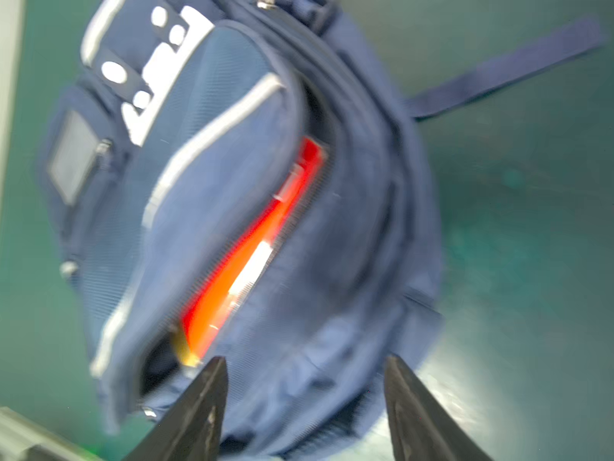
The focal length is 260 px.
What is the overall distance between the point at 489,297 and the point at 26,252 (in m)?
0.62

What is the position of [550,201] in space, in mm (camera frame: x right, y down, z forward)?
(183, -20, 206)

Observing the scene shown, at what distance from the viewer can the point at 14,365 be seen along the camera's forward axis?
14.72 inches

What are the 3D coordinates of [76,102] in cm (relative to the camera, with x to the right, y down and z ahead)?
(-23.5, -12.1, 24.7)

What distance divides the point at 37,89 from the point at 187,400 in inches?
24.11

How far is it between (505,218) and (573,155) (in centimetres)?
6.1

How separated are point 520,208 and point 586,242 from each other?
4.5cm

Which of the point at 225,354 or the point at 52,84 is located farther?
the point at 52,84

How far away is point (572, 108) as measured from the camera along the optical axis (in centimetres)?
20.7

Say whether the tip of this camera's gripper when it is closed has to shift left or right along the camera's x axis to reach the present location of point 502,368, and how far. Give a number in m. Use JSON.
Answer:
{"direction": "right", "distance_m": 0.155}

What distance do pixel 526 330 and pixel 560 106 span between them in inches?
6.38

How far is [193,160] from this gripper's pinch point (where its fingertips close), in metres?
0.11

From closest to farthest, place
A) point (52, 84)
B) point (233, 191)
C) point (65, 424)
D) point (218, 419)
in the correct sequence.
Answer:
1. point (218, 419)
2. point (233, 191)
3. point (65, 424)
4. point (52, 84)

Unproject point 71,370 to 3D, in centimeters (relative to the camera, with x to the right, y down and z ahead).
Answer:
(-32.6, 18.1, 33.8)

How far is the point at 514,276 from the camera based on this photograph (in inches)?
8.25

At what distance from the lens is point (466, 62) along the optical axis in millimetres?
229

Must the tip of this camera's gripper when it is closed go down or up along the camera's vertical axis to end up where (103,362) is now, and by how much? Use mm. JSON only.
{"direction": "down", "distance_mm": 30}

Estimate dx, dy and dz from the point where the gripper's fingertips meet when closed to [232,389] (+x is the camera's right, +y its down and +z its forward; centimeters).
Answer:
(-4.3, 4.5, 6.9)

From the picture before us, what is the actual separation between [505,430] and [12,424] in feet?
2.05

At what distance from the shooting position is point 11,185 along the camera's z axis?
411 millimetres

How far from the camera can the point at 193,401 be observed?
0.07m

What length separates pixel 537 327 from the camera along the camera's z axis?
0.669ft

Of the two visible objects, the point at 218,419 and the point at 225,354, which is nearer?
the point at 218,419

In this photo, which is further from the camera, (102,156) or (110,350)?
(102,156)

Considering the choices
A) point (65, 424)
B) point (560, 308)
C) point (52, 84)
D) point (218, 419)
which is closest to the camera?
point (218, 419)

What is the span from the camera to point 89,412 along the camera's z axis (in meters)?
0.32

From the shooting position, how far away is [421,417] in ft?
0.23
